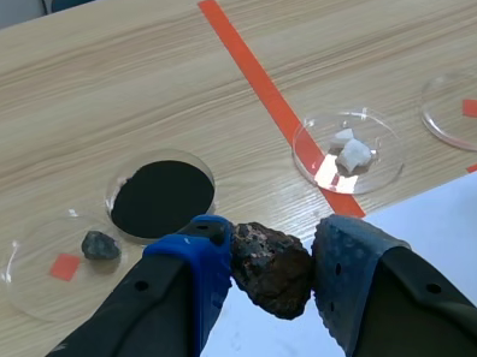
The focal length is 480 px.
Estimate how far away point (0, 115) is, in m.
0.463
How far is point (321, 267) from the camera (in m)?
0.146
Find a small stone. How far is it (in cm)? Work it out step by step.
Pixel: (99, 247)
Endpoints: (81, 245), (116, 245)
Span in pixels = 116 - 81 = 35 px
True span ≈ 2.6 cm
Depth = focal length × true span / span in pixels = 480 × 2.6 / 35 = 35.7 cm
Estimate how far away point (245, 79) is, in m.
0.463
